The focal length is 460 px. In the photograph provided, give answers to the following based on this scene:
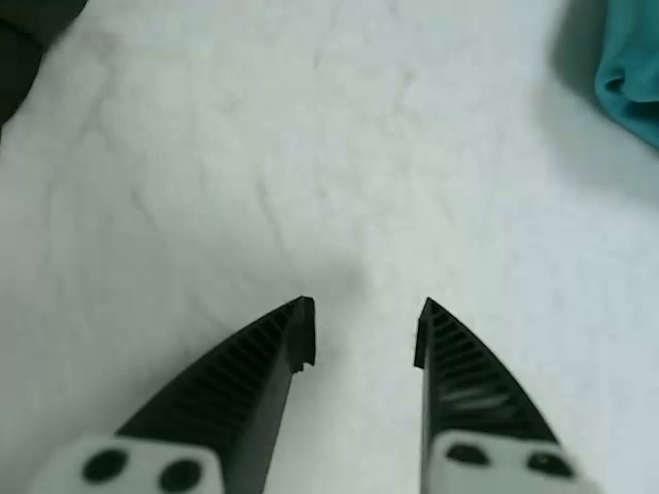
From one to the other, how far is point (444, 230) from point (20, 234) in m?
0.13

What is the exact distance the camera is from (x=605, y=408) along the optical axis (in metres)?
0.16

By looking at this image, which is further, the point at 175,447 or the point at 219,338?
the point at 219,338

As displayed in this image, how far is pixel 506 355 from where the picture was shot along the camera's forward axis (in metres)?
0.16

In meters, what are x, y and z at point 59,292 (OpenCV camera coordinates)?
(-0.083, 0.014, 0.138)

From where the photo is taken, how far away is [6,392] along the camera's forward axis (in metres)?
0.13

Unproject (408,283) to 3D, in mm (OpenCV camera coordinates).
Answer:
(23, 12, 156)

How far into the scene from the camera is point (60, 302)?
13.8cm

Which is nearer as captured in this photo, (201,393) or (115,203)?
(201,393)

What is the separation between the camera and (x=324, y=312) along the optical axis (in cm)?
15.0

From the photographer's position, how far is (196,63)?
0.517 feet

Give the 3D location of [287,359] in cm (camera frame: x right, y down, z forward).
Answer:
(-1.3, 2.8, 11.6)

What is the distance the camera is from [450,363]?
0.332 feet

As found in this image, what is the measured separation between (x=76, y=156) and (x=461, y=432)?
0.14 m

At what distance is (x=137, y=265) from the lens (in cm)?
14.3

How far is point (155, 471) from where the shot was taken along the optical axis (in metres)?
0.07

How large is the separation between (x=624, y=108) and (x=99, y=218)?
0.18 meters

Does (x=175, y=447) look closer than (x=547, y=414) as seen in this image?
Yes

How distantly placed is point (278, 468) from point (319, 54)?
0.14m

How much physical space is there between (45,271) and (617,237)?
0.632 feet
